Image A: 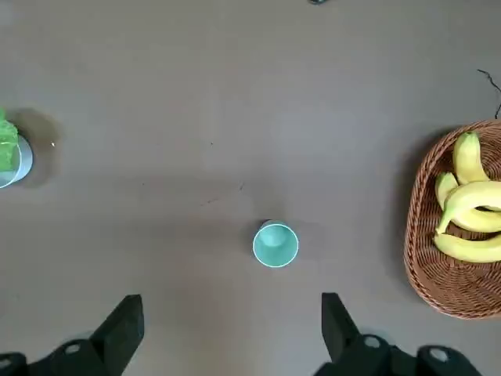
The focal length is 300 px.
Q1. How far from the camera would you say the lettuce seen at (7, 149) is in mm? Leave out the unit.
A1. 539

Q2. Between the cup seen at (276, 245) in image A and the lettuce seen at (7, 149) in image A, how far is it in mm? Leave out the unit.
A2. 520

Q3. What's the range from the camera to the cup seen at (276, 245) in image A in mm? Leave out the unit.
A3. 585

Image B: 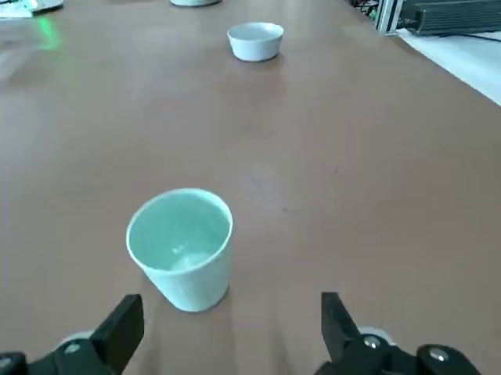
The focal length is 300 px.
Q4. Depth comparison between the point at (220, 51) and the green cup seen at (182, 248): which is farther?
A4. point at (220, 51)

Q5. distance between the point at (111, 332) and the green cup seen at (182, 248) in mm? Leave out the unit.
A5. 170

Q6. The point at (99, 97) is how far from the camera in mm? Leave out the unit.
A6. 551

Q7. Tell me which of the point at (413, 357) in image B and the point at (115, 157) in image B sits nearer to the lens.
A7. point at (413, 357) in image B

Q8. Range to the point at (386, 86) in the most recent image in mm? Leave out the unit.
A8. 542

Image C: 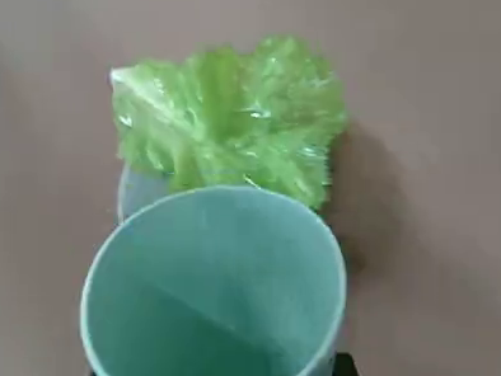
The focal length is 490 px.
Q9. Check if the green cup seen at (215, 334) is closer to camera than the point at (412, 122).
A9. Yep

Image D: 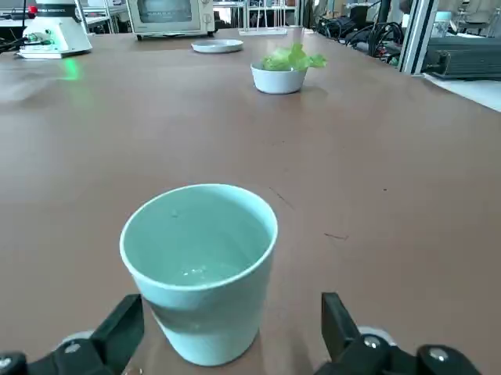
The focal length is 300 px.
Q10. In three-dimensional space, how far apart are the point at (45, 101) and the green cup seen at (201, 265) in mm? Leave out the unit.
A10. 594

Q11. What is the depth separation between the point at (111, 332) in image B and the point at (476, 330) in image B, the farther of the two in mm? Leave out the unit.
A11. 126

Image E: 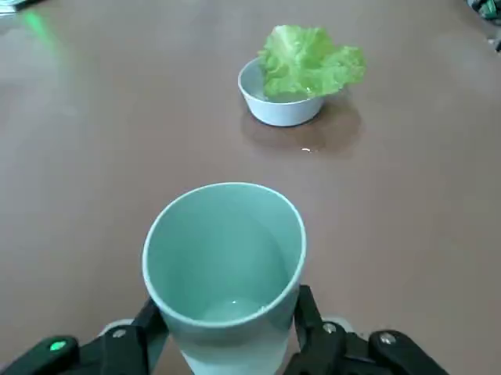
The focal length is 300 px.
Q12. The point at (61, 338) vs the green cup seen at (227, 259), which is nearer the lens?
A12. point at (61, 338)

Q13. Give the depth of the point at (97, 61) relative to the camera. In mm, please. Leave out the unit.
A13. 562

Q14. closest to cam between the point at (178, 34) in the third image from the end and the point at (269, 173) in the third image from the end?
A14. point at (269, 173) in the third image from the end

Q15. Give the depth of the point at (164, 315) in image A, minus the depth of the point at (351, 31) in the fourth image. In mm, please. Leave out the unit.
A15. -704

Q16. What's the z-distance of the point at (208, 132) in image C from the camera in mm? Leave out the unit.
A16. 281

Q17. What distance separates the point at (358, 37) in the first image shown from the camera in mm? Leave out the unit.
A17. 552

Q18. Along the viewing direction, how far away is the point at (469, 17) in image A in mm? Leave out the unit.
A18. 541

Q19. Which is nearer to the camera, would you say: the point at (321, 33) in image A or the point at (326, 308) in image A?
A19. point at (326, 308) in image A

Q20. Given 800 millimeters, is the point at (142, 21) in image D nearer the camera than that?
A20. Nope

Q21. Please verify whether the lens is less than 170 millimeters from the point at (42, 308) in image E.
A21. Nope

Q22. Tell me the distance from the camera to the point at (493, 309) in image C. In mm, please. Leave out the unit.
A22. 245

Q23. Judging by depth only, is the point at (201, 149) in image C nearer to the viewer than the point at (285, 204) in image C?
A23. Nope

